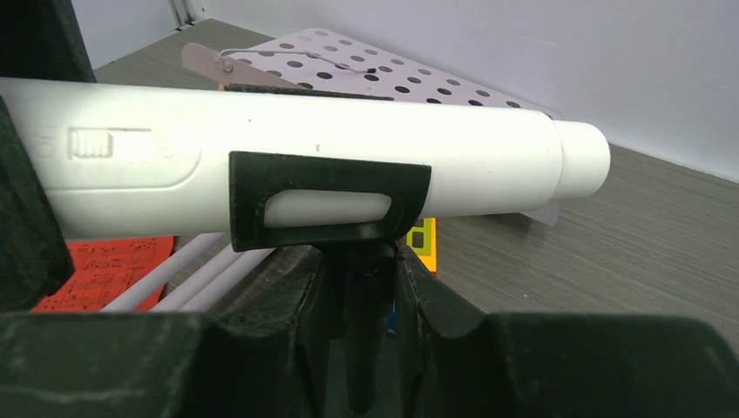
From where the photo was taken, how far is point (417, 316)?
0.080 meters

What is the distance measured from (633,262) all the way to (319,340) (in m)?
0.358

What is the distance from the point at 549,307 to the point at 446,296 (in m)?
0.265

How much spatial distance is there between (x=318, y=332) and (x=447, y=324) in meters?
0.039

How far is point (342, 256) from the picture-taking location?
115 millimetres

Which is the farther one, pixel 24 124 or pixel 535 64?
pixel 535 64

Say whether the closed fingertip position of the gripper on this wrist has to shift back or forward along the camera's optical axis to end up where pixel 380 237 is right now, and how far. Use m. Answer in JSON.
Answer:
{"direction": "back", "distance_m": 0.054}

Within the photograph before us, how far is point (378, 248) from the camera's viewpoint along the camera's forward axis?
0.117 m

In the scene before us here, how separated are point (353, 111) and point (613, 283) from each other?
339 mm

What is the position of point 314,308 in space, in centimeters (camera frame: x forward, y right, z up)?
(8.8, -1.3, -2.3)

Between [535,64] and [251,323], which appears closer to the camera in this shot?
[251,323]

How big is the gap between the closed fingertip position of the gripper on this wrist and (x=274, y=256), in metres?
0.215

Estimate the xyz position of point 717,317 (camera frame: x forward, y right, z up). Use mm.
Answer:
(310, 288, -89)

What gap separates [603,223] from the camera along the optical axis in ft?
1.237

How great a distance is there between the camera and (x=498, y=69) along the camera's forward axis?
0.506 m

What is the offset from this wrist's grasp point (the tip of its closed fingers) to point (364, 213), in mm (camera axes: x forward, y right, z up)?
(-60, 1, 16)

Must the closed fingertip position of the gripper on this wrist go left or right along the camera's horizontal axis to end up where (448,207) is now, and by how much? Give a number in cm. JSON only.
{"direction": "right", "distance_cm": 2.3}

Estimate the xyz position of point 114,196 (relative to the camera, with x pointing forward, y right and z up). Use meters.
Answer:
(0.070, -0.048, 0.003)

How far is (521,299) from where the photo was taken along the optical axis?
320 mm

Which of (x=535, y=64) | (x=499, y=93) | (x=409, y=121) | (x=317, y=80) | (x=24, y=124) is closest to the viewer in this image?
(x=24, y=124)

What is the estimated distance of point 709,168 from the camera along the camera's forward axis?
451 mm

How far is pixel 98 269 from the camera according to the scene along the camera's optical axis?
0.332m

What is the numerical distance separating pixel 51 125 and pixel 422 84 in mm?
462

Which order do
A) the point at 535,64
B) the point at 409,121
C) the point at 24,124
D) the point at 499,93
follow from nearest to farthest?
the point at 24,124 → the point at 409,121 → the point at 535,64 → the point at 499,93

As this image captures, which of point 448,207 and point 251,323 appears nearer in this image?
point 251,323

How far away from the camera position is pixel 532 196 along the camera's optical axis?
0.104 m
